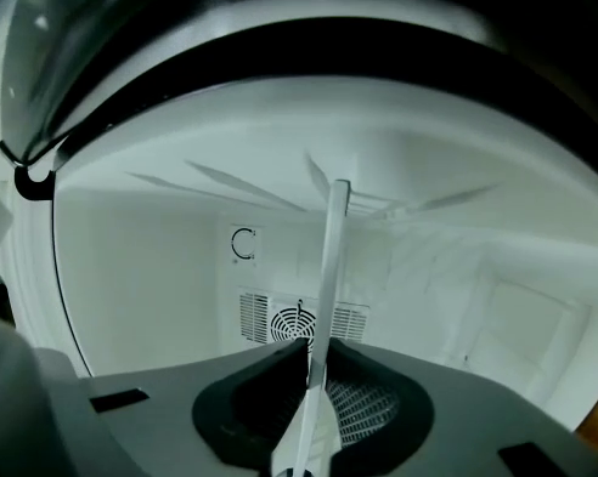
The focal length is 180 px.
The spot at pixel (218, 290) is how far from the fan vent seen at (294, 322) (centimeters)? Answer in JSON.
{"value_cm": 13}
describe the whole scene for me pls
The camera looks into a white, box-like interior, possibly a microwave or fridge, with a round slotted vent and side grilles on the back wall. In the foreground, a gripper with black fingertips is holding a long white utensil-like object. A dark curved band runs across the top of the view.
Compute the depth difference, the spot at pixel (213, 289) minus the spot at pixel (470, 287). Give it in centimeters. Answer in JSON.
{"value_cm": 9}
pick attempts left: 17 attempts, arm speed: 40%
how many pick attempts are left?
17 attempts
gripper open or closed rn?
It's closed around a long white object.
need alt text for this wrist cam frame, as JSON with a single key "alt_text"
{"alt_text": "Wrist camera view of a gripper holding a long white utensil in front of a white, appliance-like interior with a round vent on the back wall"}
